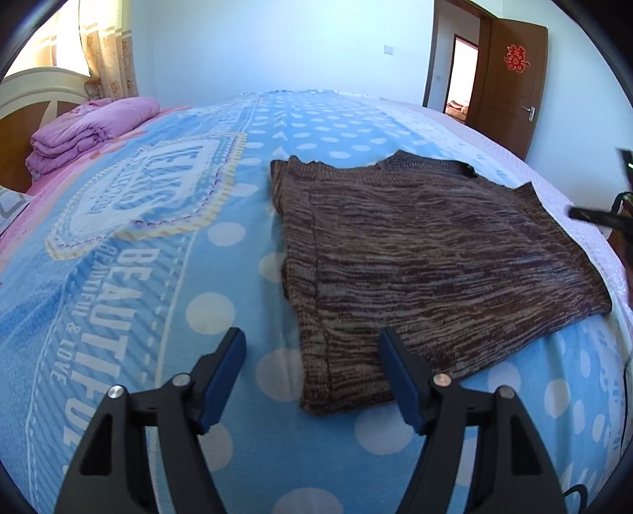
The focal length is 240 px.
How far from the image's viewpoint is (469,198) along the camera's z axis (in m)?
0.213

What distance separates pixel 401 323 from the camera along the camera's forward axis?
128mm

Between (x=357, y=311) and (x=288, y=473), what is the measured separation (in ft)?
0.304

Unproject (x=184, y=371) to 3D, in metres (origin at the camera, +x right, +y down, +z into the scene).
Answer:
(-0.065, 0.053, 0.106)

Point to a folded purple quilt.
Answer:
(87, 131)

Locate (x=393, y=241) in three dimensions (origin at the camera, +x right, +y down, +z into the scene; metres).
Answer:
(0.063, -0.021, 0.171)

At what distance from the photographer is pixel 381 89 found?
1656 millimetres

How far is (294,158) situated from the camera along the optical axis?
9.67 inches

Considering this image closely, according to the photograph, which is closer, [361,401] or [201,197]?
[361,401]

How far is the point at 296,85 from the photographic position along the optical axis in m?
1.583

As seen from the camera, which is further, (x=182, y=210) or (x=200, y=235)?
(x=182, y=210)

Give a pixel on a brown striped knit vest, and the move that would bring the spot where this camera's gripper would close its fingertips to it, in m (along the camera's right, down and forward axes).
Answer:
(427, 261), offset (0.086, -0.040, 0.030)

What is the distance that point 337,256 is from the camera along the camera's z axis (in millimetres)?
150

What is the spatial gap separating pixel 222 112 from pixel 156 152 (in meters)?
0.339

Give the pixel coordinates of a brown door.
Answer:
(514, 83)

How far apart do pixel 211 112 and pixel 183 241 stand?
63.8 centimetres

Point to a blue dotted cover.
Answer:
(119, 277)

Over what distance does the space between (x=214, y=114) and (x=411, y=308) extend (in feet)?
2.280

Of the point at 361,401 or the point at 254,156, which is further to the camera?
the point at 254,156

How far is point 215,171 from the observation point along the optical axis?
0.261m

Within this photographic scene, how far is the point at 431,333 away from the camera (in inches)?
4.88
